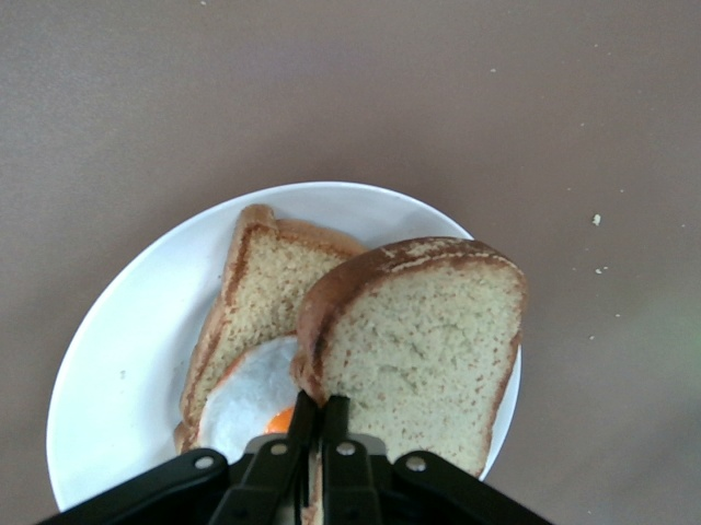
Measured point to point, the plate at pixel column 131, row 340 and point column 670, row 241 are 345mm apart.
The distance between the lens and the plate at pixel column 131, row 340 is 165mm.
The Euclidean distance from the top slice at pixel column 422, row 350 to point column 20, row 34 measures 188mm.
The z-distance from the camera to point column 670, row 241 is 301mm.
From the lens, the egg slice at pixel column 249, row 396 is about 175mm away.
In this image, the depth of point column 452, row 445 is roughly 178mm.
